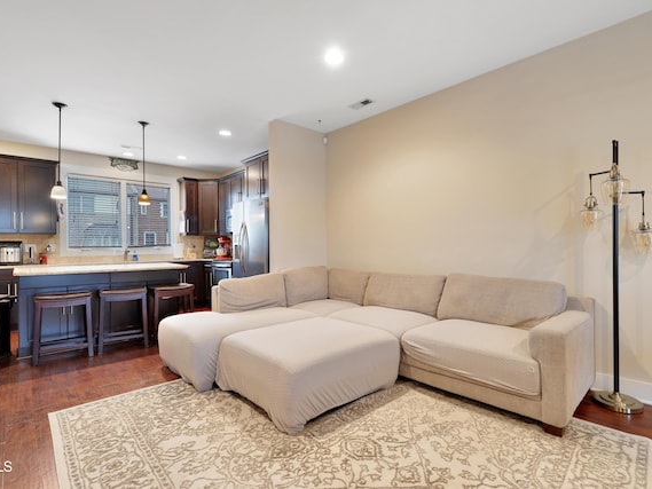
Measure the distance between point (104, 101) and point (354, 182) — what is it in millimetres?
2945

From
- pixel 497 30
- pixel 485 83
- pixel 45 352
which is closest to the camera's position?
pixel 497 30

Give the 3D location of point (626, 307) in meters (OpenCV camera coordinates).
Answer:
(2.25, 0.47, 2.41)

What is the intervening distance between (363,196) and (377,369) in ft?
7.87

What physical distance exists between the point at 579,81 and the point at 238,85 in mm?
3006

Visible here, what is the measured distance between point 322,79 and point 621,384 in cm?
357

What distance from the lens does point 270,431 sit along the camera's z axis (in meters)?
2.13

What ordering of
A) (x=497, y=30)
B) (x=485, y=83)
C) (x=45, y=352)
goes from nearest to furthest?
(x=497, y=30), (x=485, y=83), (x=45, y=352)

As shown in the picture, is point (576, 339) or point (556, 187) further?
point (556, 187)

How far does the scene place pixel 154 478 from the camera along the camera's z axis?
1732 mm

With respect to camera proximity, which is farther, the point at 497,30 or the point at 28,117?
the point at 28,117

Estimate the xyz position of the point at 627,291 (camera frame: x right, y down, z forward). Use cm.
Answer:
(225, 35, 240)

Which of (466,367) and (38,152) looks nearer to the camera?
(466,367)

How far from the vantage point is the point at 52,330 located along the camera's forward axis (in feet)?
12.8

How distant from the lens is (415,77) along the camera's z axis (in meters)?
3.19

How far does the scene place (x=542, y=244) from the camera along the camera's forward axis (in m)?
2.81

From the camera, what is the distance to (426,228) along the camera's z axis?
3657 mm

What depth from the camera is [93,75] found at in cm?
318

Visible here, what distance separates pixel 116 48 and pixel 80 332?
3146mm

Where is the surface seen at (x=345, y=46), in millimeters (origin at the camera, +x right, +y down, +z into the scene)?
(163, -1590, 2695)

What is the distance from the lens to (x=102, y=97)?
367 centimetres

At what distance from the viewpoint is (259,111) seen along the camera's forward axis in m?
4.04

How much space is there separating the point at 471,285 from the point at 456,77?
2005 mm
